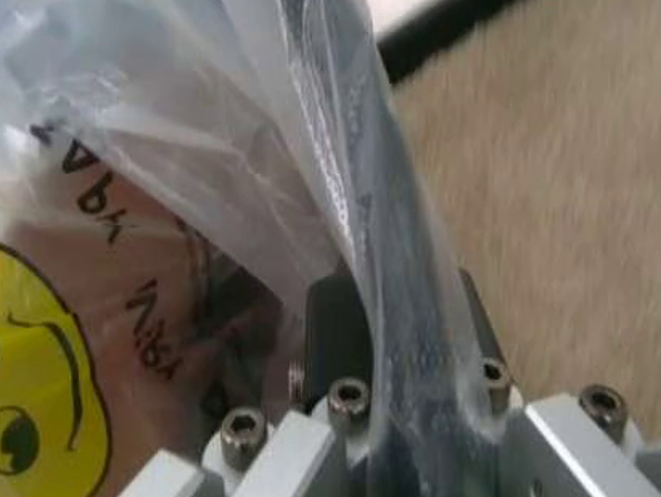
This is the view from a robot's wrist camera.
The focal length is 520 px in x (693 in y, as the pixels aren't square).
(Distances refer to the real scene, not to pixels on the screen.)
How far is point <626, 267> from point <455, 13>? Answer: ~24.7 cm
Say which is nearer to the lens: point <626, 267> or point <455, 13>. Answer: point <626, 267>
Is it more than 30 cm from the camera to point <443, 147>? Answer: yes
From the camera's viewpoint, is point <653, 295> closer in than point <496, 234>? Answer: yes
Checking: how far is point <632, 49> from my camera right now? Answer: ~46.7 cm
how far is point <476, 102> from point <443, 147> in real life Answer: ~4.8 cm
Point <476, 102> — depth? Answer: ~50.5 cm
